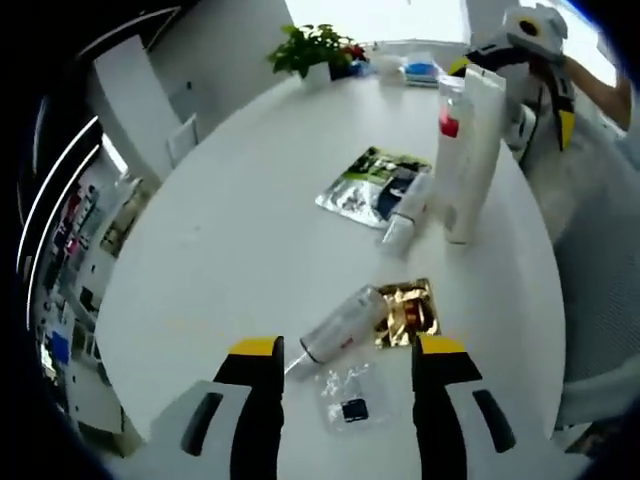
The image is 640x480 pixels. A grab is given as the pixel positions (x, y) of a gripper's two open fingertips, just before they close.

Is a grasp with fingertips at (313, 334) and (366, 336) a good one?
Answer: No

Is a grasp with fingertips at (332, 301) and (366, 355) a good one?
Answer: Yes

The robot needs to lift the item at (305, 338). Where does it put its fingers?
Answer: [[331, 308], [364, 348]]

